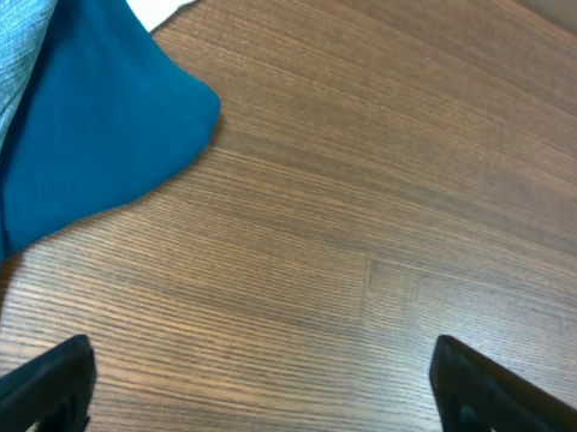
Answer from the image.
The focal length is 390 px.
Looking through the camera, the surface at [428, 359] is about 0.25m away.
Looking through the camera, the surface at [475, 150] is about 0.31m away.
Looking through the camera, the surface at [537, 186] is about 0.33m away.
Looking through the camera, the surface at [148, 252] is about 0.20m away.
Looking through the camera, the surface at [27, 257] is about 0.18m away.
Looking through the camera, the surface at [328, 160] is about 0.26m away.
